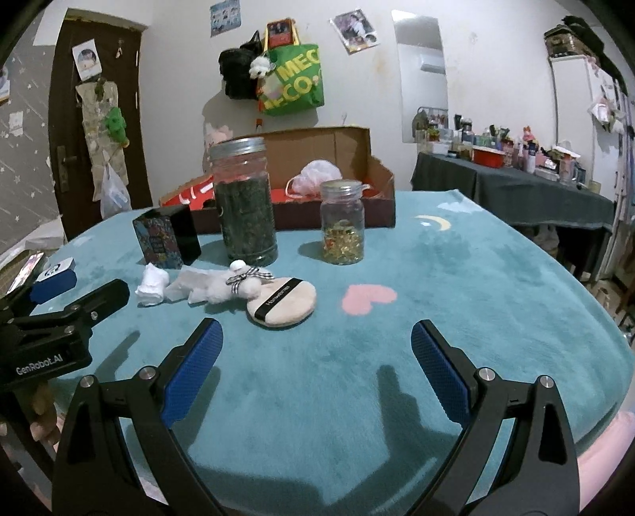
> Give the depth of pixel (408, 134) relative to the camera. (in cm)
120.0 centimeters.
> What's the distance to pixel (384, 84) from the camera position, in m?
1.084 meters.
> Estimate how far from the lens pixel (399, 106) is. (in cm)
113.4 centimeters.
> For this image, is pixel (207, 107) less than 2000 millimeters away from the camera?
Yep.
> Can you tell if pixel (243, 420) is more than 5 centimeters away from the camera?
Yep.
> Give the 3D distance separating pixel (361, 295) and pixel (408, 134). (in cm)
132.3 centimeters.
